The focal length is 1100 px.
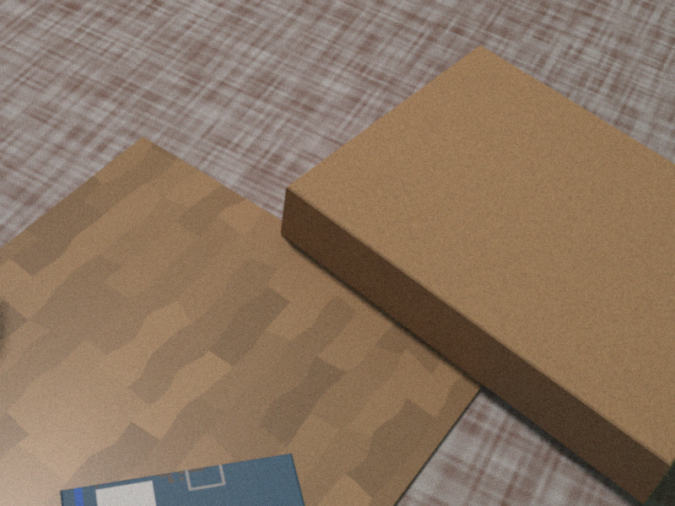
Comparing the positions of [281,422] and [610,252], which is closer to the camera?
[281,422]

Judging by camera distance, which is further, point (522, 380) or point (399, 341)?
point (399, 341)

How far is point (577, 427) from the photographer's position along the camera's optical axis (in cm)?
45.0

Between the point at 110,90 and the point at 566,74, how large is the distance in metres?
0.25

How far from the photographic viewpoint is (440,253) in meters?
0.48

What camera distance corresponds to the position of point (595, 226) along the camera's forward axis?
0.50 m

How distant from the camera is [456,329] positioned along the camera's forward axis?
46.8 centimetres

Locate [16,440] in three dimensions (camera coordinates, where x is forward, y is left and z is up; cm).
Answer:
(43.4, 12.6, -7.4)

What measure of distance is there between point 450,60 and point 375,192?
0.15 meters

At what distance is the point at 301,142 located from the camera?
1.854 feet

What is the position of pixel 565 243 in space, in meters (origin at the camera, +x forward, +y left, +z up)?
(0.493, -0.102, 0.004)

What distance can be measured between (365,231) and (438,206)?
0.04 m

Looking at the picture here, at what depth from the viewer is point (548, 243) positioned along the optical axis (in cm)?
49.2

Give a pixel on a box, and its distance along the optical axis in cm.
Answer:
[515, 254], 48.5 cm

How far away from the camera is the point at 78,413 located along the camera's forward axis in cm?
44.5

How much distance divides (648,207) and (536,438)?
0.13 metres

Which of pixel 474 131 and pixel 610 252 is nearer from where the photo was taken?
pixel 610 252

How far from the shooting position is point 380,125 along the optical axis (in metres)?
0.53
